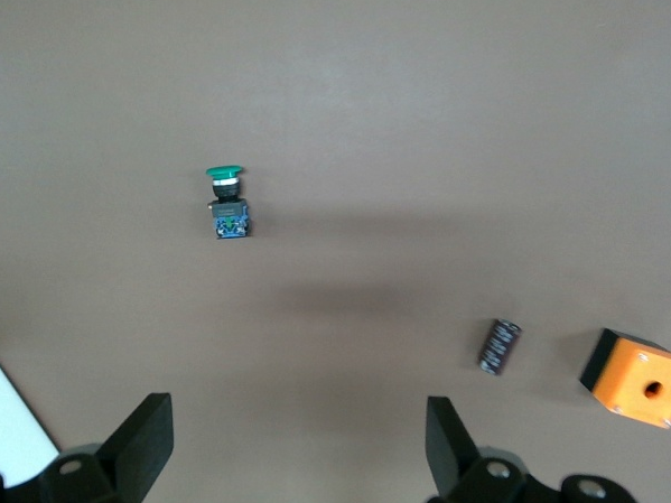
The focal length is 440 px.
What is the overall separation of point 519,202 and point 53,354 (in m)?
0.604

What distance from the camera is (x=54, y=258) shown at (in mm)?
519

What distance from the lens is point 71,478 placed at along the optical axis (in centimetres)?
9.8

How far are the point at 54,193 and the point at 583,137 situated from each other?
0.607 m

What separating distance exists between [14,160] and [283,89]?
325 mm

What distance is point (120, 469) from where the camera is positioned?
0.113m

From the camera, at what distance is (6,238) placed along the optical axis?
0.515 m

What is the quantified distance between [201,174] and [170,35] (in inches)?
5.91

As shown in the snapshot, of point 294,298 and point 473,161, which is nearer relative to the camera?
point 473,161

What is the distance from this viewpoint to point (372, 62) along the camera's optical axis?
1.520 ft

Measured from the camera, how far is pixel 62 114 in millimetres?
481

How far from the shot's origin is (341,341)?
537mm

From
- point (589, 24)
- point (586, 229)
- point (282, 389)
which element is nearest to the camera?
point (589, 24)

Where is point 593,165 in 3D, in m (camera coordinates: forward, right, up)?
(0.483, 0.288, 0.097)

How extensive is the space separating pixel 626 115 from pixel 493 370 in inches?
12.64

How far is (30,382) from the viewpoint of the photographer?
1.832 feet

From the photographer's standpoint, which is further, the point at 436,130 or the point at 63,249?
the point at 63,249

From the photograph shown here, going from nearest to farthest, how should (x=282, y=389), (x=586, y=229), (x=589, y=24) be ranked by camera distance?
(x=589, y=24) → (x=586, y=229) → (x=282, y=389)

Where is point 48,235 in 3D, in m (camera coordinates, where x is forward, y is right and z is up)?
(0.513, -0.345, 0.019)

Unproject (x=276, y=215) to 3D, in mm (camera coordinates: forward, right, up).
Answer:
(503, -69, 42)

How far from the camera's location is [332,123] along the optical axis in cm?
47.9

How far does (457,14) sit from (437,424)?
449 millimetres
